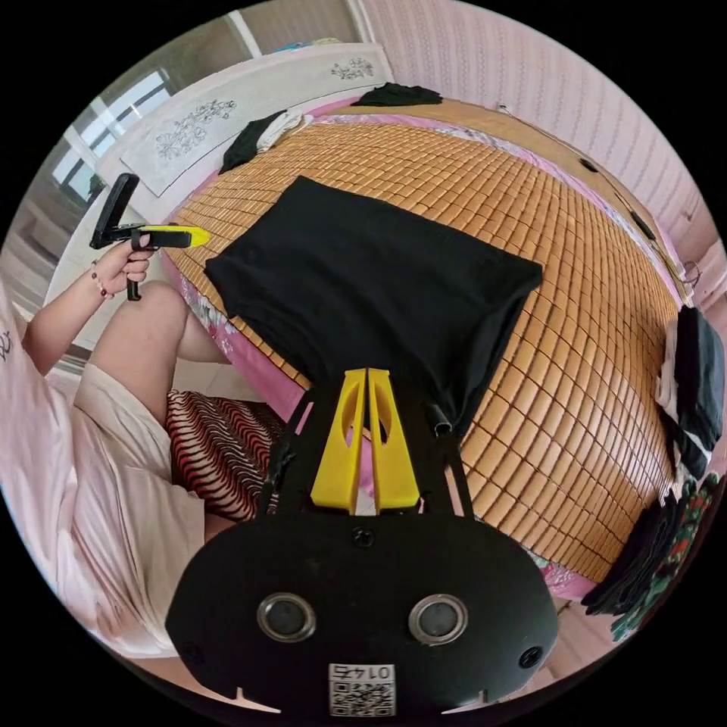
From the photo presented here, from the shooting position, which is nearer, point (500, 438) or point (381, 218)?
point (500, 438)

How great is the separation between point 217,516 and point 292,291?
0.355 meters

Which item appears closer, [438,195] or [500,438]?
[500,438]

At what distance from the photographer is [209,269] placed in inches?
13.13

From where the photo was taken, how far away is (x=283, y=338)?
270 mm

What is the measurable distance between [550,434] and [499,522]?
122 mm

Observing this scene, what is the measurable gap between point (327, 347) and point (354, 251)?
15.6 cm

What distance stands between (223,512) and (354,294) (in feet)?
1.213

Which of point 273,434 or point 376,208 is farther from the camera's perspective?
point 273,434

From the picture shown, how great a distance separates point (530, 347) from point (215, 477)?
48.8 centimetres

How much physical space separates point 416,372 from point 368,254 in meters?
0.186

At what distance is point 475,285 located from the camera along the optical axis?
24.8cm

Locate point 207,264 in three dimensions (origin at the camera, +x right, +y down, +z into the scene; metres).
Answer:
(-0.328, -0.222, 0.337)

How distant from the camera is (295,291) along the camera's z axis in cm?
28.5

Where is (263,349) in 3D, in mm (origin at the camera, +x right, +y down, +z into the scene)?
(-140, -31, 275)

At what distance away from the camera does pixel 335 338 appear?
25.8 centimetres

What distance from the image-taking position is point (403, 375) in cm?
23.5

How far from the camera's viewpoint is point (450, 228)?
28.1 cm

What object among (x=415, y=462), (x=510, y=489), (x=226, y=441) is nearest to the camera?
(x=415, y=462)

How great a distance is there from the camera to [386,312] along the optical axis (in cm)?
25.6

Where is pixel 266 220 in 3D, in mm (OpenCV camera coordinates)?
(-201, -308, 343)

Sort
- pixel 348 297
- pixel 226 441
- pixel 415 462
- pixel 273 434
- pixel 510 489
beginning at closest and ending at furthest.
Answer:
pixel 415 462, pixel 510 489, pixel 348 297, pixel 226 441, pixel 273 434

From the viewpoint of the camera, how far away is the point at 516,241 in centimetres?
26.7
